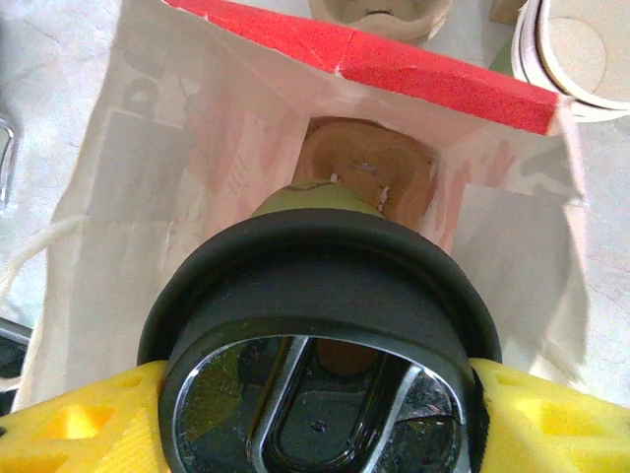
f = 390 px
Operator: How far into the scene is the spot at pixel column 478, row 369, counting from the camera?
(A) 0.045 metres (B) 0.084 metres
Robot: B
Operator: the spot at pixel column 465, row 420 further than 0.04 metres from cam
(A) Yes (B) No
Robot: A
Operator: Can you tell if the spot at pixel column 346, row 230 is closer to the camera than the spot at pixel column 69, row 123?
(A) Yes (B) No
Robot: A
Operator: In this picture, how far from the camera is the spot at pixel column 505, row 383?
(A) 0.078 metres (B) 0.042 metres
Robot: A
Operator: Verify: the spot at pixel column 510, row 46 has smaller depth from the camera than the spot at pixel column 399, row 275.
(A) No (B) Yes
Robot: A
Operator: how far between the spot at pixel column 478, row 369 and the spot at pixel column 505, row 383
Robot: 0.007 metres
